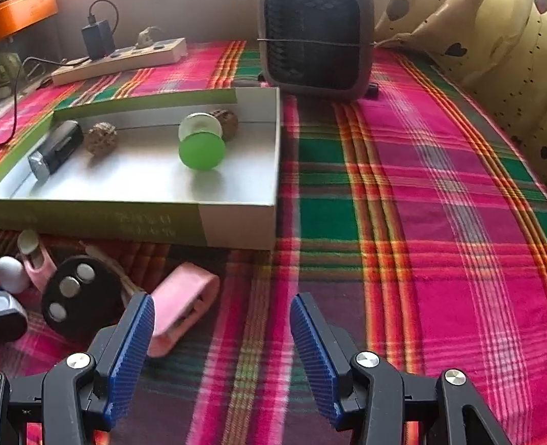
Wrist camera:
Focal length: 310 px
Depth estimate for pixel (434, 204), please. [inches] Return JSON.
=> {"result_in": 8.1}
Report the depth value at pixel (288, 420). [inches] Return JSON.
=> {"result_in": 4.6}
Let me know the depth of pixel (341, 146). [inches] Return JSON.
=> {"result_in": 9.9}
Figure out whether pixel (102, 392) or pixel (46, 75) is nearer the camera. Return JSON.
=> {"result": "pixel (102, 392)"}
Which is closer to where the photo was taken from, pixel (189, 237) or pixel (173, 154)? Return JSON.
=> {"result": "pixel (189, 237)"}
